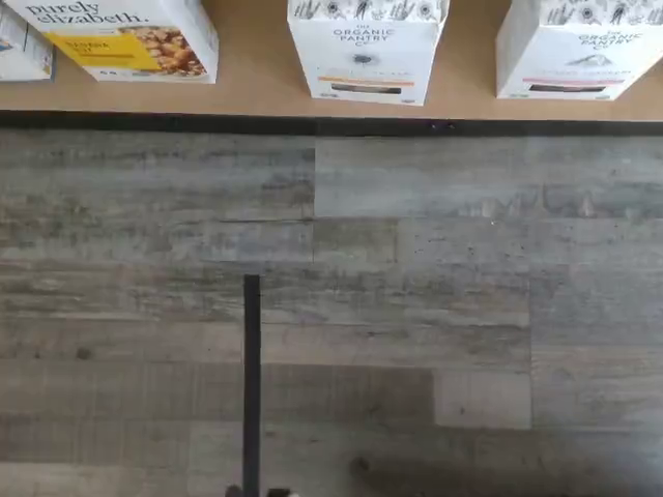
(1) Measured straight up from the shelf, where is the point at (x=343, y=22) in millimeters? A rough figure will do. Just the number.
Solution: 181
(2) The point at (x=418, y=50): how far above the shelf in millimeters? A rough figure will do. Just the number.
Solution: 137
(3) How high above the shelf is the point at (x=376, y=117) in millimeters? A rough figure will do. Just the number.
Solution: 0
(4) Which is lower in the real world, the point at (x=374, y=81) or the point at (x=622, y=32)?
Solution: point at (x=374, y=81)
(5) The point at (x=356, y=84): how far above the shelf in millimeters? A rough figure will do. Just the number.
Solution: 56
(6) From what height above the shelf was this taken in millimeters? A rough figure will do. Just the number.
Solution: 658
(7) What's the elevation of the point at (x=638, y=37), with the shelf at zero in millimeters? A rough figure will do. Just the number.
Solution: 160
